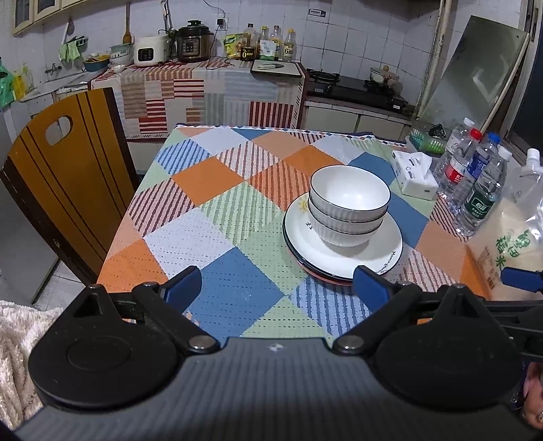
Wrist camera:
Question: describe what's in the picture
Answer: a black gripper reaches over a table with a colorful patchwork cloth, where white bowls sit stacked on plates near some plastic bottles, with a tiled kitchen counter behind.

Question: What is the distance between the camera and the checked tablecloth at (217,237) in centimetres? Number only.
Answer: 41.6

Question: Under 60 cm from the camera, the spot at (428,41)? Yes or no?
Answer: No

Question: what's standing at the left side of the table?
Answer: a wooden chair

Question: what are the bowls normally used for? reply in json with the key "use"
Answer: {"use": "holding or serving food"}

